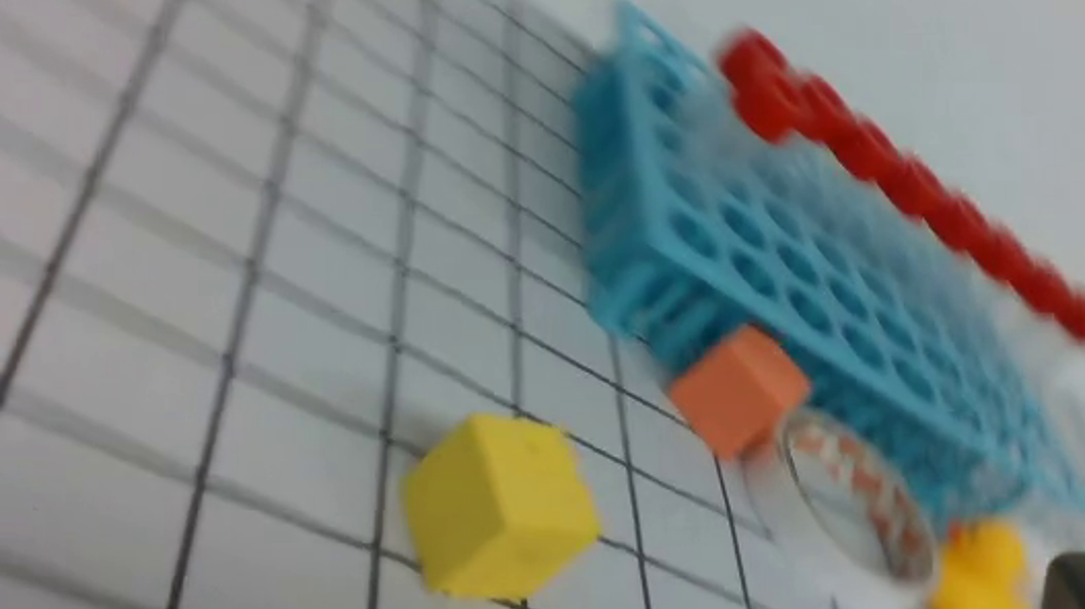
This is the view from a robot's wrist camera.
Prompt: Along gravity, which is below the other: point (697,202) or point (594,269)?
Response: point (594,269)

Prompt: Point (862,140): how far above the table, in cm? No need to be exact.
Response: 10 centimeters

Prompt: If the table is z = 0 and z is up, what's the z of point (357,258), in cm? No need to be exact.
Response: 0 centimeters

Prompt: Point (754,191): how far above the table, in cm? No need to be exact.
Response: 5 centimeters

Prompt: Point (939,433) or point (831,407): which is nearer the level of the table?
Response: point (831,407)

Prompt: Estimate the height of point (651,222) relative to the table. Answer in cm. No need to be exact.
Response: 4 centimeters

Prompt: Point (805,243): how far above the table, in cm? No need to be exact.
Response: 5 centimeters

